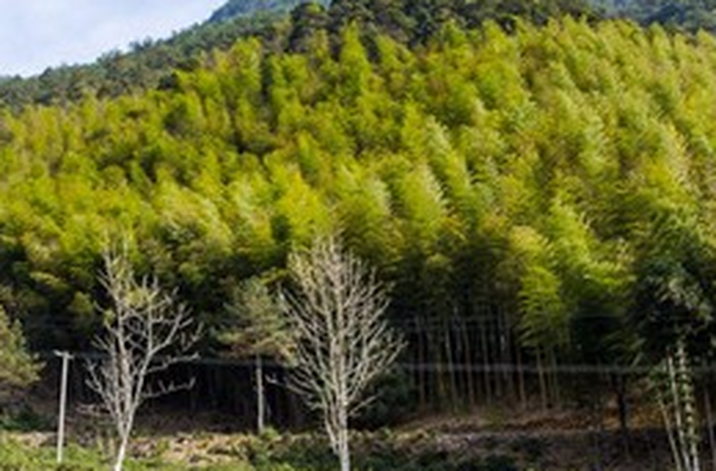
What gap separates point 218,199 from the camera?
3885 cm

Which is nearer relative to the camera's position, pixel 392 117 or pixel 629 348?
pixel 629 348

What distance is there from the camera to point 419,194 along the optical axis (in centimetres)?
3196

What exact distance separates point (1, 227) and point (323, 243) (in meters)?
22.2

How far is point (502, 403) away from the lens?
31.0m

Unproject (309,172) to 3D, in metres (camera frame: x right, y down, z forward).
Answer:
(-2.02, -2.62, 43.23)

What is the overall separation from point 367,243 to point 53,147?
1204 inches

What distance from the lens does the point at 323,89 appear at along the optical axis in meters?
55.1

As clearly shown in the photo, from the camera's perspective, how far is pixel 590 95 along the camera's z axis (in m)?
44.5

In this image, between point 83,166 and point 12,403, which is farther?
point 83,166

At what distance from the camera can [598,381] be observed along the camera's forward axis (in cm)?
2686

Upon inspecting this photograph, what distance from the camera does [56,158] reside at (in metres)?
56.1

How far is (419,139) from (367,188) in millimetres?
8563

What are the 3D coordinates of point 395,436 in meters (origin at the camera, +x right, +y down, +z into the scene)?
(0.99, 5.49, 28.82)

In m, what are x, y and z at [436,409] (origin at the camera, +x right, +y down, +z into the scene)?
(2.33, 5.22, 31.82)

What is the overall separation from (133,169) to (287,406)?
1846 centimetres

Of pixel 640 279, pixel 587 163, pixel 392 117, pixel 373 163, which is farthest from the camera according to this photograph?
pixel 392 117

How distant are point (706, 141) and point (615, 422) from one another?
986cm

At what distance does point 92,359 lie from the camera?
36261mm

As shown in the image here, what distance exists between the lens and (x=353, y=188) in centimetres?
3435

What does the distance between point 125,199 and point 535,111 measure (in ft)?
56.0

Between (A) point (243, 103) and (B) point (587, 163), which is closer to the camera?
(B) point (587, 163)

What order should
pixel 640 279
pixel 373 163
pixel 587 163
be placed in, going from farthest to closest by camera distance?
1. pixel 373 163
2. pixel 587 163
3. pixel 640 279
